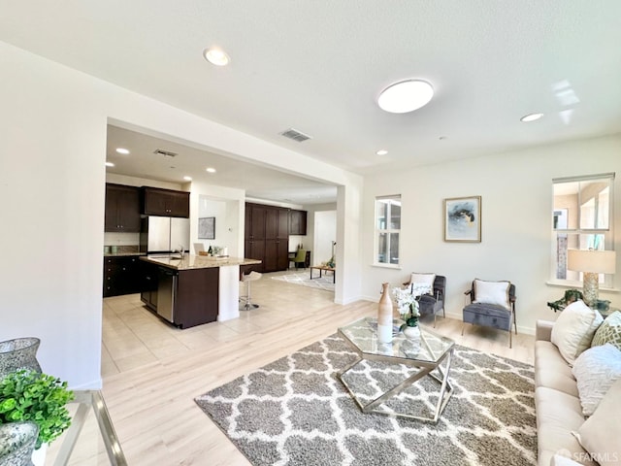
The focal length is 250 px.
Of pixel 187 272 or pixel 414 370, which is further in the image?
pixel 187 272

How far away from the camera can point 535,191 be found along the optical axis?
12.0ft

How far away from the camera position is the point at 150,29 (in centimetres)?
166

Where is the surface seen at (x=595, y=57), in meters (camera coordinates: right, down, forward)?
(2.05, -1.26, 1.82)

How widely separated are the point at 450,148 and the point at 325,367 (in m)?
3.44

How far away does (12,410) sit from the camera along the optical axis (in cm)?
77

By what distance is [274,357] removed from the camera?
9.33 ft

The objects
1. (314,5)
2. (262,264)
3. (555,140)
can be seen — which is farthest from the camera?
(262,264)

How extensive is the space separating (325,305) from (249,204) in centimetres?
490

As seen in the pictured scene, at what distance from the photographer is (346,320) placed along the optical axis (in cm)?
409

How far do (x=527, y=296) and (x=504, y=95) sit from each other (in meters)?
2.92

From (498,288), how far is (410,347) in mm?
2308

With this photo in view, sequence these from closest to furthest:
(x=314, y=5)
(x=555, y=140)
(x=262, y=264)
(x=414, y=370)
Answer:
1. (x=314, y=5)
2. (x=414, y=370)
3. (x=555, y=140)
4. (x=262, y=264)

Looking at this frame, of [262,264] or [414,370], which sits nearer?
[414,370]

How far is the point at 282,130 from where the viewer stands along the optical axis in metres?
3.19

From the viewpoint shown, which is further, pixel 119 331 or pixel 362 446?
pixel 119 331

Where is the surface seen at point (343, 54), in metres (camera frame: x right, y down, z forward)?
(0.25, -1.30, 1.85)

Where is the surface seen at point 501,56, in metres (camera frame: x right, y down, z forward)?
(1.38, -1.27, 1.83)

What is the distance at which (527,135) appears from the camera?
10.6ft

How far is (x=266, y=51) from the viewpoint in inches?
72.5

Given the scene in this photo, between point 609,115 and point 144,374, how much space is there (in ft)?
17.9

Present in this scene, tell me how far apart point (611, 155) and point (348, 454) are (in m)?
4.54

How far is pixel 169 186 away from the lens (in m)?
6.45
